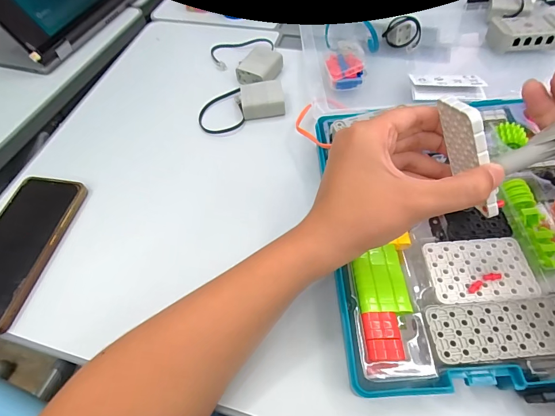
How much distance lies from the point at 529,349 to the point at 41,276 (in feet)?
1.328

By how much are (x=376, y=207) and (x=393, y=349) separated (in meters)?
0.106

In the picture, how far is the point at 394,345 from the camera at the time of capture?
240 millimetres

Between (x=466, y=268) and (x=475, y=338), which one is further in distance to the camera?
(x=466, y=268)

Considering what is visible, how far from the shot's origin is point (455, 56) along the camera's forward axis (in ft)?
1.491

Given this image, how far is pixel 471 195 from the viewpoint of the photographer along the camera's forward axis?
0.191 meters

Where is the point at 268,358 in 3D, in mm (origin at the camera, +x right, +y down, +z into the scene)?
(-7, 122, 277)

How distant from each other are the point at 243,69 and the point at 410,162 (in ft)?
0.860

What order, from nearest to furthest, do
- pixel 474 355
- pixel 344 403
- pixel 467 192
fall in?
pixel 467 192, pixel 474 355, pixel 344 403

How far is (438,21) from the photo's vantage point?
20.82 inches

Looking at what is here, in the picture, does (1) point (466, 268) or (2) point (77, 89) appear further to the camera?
(2) point (77, 89)

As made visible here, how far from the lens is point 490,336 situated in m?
0.235

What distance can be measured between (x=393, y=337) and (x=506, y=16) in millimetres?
468

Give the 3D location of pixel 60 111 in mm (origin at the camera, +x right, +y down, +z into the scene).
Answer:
(-304, -135, 477)

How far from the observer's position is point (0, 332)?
0.965ft

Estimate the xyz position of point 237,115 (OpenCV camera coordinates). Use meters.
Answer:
(-0.049, -0.113, 0.415)

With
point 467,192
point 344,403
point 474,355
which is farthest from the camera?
point 344,403

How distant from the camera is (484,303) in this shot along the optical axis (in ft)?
0.815

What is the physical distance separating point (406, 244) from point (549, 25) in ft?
1.183

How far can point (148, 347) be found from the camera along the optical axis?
216 mm

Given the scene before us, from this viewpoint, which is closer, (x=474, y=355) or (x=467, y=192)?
(x=467, y=192)

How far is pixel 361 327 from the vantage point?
24.6cm

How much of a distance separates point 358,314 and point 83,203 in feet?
0.982
